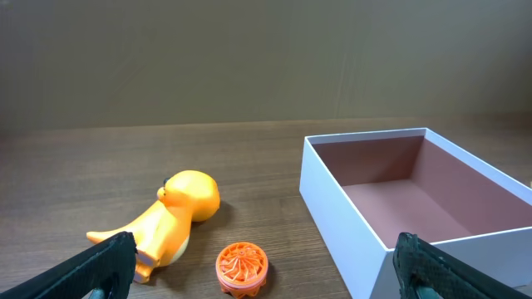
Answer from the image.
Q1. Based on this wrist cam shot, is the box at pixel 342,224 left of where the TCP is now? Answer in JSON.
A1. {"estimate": false}

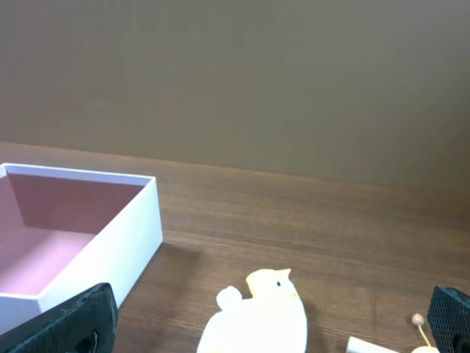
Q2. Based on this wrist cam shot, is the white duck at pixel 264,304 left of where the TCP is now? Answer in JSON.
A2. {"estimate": true}

